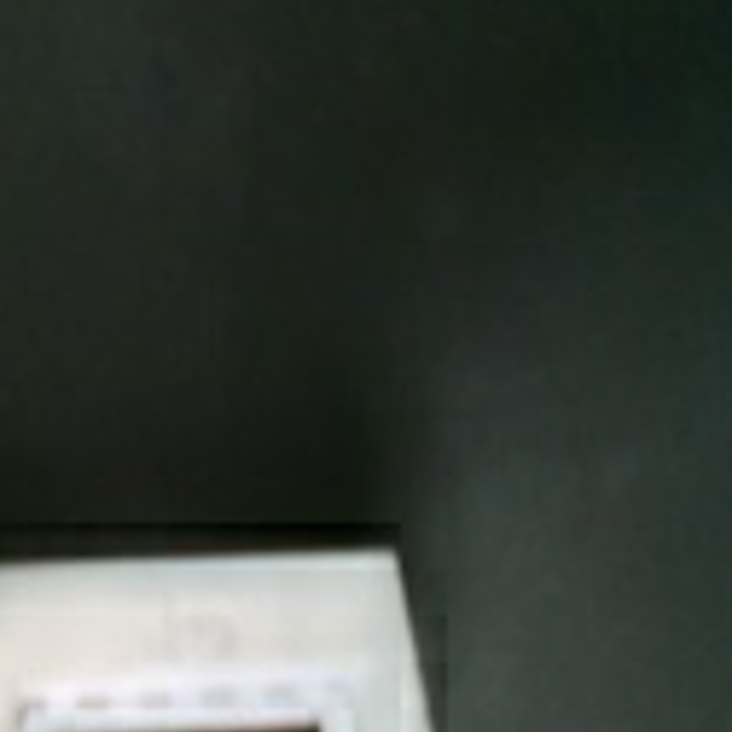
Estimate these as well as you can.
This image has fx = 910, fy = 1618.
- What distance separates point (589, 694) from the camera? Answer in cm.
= 10.6
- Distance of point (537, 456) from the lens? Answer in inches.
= 3.9
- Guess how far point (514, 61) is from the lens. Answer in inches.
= 3.6
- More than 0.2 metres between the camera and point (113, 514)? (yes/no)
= No
